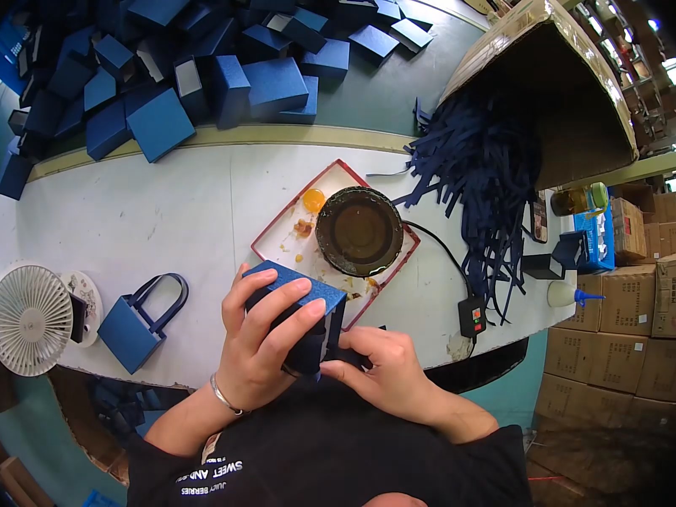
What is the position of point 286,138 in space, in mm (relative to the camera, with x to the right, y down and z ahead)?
(-82, -188, 390)

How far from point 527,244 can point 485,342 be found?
0.883 feet

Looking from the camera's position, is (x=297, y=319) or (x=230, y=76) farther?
(x=230, y=76)

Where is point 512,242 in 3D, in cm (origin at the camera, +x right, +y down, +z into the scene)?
(40.1, -2.8, 49.9)

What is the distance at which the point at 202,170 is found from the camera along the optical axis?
35.6 cm

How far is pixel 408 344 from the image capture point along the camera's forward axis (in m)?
0.234

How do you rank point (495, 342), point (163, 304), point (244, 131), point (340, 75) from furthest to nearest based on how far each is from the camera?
point (495, 342)
point (340, 75)
point (244, 131)
point (163, 304)

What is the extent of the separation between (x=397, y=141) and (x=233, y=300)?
0.397 meters

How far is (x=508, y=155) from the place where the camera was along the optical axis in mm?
444

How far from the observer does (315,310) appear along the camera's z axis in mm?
187

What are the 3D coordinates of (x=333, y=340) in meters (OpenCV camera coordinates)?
(-0.004, 0.085, 0.248)

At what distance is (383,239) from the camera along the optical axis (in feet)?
1.111

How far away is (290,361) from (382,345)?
0.092 m

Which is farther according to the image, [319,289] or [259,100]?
[259,100]

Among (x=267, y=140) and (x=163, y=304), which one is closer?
(x=163, y=304)

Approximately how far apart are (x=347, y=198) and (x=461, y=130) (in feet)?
0.987

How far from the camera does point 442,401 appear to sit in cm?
23.3

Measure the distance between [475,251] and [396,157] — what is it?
0.235m

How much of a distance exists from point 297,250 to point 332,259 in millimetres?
85

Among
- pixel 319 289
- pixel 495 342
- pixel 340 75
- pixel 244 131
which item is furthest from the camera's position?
pixel 495 342

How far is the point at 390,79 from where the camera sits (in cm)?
46.3

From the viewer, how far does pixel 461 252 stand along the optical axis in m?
0.461

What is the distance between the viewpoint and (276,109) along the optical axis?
35.0cm
